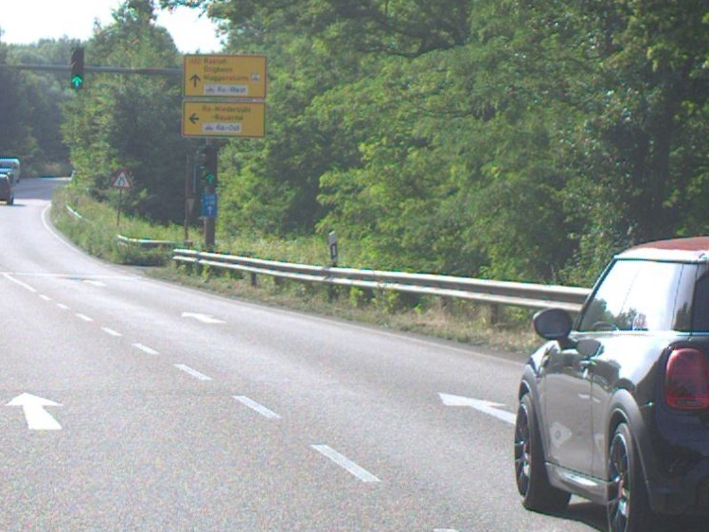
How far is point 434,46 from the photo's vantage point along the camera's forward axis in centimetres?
6406

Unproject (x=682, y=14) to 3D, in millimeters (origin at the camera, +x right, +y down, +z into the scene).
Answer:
(3780, -2877, 37711)

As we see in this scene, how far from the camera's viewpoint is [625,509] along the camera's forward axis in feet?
50.1

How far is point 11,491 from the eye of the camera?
708 inches

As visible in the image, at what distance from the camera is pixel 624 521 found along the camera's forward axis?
15953mm

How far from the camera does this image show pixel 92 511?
1695cm

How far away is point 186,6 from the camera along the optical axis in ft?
220

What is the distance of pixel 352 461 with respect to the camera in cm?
2037

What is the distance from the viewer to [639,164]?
43.5 m

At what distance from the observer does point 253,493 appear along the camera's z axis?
17980 mm

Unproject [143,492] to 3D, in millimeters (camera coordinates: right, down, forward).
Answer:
(-1170, 1250, 17974)
